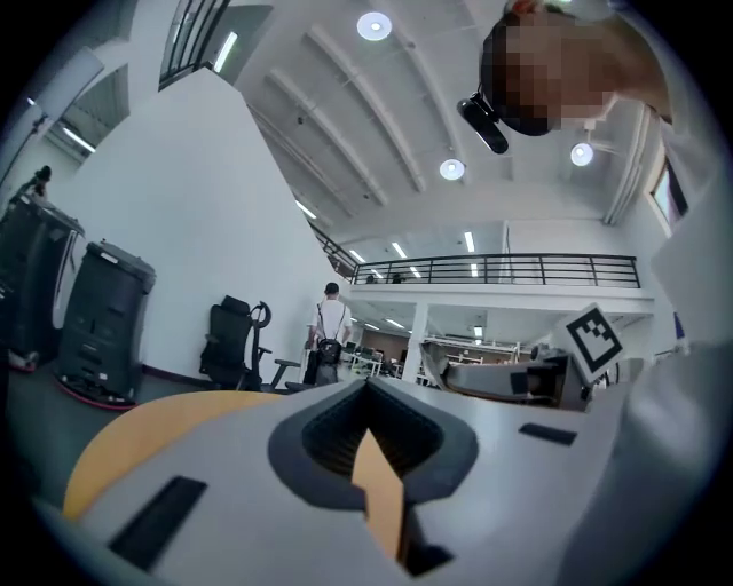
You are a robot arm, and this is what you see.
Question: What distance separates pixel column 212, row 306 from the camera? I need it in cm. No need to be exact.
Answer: 150

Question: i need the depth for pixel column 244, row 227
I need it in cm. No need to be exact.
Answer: 178

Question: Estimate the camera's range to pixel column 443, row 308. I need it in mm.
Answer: 4154

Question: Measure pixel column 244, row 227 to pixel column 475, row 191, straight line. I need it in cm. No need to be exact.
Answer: 589

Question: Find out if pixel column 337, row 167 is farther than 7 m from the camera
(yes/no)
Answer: No.

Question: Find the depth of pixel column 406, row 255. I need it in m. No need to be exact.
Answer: 7.83

